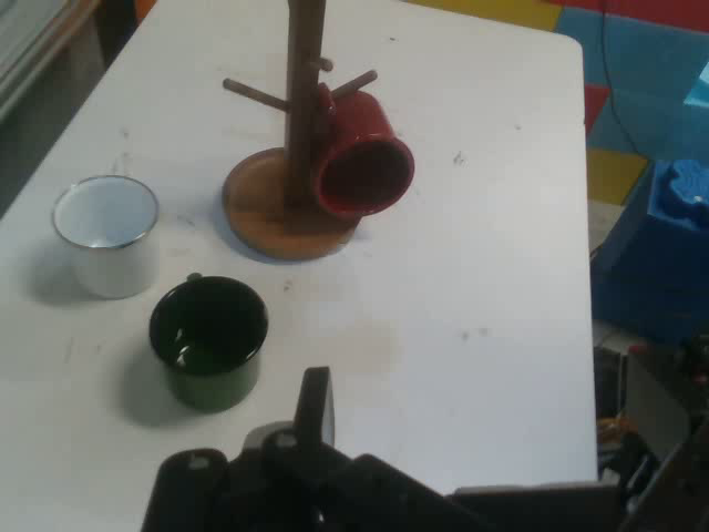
[request] Where in the image can you see a green mug?
[reply] x=208, y=339
[request] Work out how far pixel x=468, y=83 is from the camera's viewpoint.
[reply] Roughly 88.2 cm.
